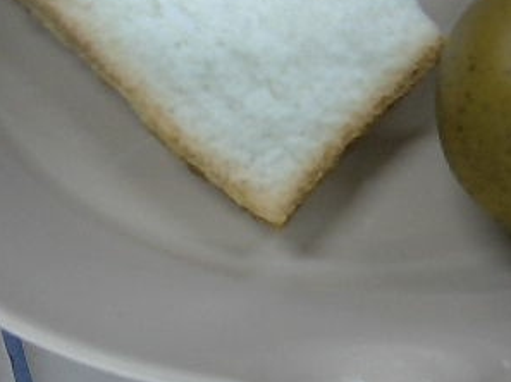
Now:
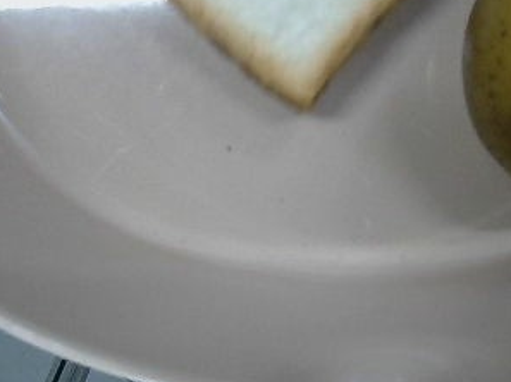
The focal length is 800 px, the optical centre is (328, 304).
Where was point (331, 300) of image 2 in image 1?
[269, 294]
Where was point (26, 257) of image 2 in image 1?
out of view
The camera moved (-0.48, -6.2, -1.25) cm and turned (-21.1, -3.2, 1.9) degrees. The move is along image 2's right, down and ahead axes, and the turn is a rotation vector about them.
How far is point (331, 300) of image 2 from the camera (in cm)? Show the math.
In image 1: (269, 294)
Lens distortion: small
With the camera's turn undone = (269, 294) rotated by (21.1, 3.2, -1.9) degrees = (306, -14)
Disparity in y = -14 - 300 = -314 px
Pixels from centre = -14 - 304 = -318 px
Depth = (focal length * move down - pixels from centre * move ahead) / disparity = (800 * (-6.2) - (-318) * (-1.25)) / (-314) = (-4960 - 397.5) / (-314) = -5357.5 / (-314) = 17.1 cm
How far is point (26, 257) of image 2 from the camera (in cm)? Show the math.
In image 1: out of view, so can't triangulate
Depth by eye ≈ 15.0 cm
